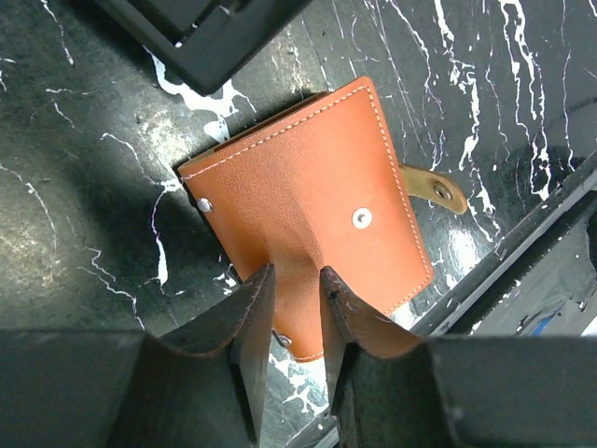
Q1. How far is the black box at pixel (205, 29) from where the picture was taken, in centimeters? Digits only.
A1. 9.2

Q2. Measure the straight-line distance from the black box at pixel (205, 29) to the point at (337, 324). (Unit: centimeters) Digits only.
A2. 8.2

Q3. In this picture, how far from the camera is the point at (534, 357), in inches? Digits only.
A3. 1.3

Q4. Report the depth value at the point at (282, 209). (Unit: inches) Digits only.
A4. 5.6

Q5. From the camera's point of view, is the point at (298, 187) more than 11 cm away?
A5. yes

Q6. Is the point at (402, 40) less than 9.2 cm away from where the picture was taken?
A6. no

